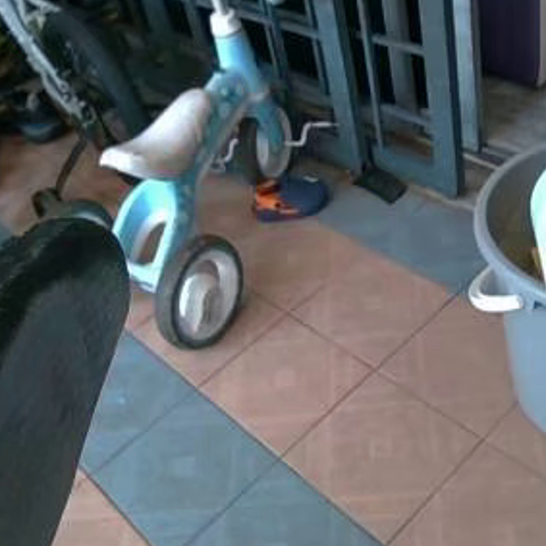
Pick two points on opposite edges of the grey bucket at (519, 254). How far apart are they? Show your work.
Physical size: about 31.2 cm
Opposite edges: (518, 400), (520, 155)
Apparent size = sqrt((520 - 518)^2 + (400 - 155)^2) = 245 px
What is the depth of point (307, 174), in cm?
142.2
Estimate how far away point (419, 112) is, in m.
1.28
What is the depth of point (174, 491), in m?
1.00
